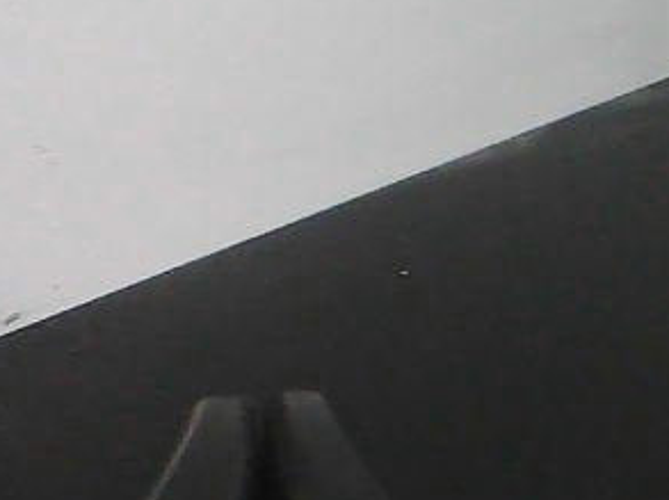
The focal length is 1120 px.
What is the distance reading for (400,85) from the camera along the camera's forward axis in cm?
88.3

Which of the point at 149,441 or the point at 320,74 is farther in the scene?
the point at 320,74

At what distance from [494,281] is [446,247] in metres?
0.062

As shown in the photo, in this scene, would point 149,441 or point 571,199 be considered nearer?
point 149,441

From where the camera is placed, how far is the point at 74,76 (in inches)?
27.56

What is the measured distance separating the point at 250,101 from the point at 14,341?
9.27 inches

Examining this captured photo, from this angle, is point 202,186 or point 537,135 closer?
point 202,186

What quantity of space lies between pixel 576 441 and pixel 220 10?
0.375m

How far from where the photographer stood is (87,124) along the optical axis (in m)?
0.716

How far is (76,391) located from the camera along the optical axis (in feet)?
2.131

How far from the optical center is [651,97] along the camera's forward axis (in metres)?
1.053

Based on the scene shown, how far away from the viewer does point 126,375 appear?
0.662 m

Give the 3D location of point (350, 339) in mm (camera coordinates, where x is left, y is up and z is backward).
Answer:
(-9, -54, -682)

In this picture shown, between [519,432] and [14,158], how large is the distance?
34.8cm

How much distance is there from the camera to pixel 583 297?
2.316 ft

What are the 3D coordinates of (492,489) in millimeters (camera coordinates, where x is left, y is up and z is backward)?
(-74, -113, -540)

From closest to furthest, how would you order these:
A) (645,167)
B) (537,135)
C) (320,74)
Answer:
(320,74), (645,167), (537,135)

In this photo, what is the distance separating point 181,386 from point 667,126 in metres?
0.532

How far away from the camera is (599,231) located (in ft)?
2.597

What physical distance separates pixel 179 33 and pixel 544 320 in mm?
302

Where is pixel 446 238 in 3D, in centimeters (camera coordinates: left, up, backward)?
(-7.9, 0.8, -79.8)

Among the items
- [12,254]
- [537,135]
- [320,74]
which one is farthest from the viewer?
[537,135]

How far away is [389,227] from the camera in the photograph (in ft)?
2.709
